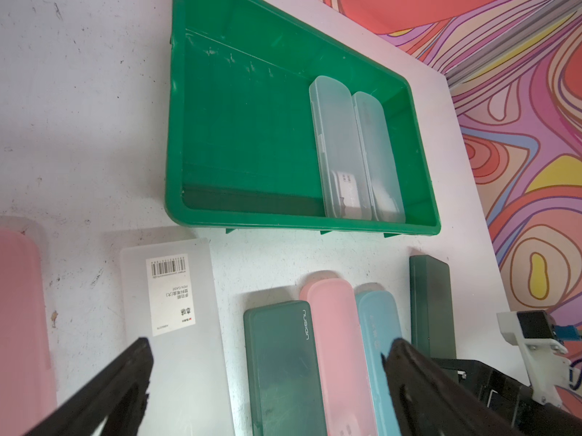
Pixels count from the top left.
Operator: Compute the distance along the gripper's forward axis from the finger tips to the dark green case located at <280, 348>. In centimetres, please. Digits only.
Robot: 9.2
Operator: Sideways move to line up with the dark green case located at <280, 348>, please. In centimetres, please.
Robot: right 1.2
